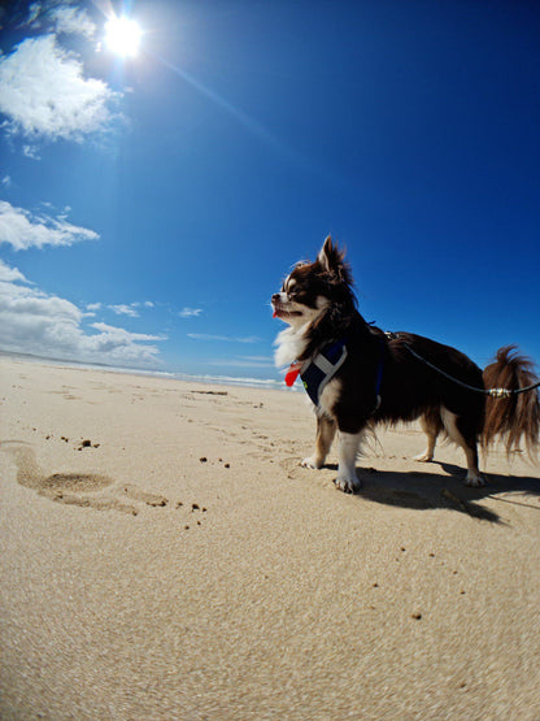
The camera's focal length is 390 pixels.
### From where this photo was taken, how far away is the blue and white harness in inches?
19.8

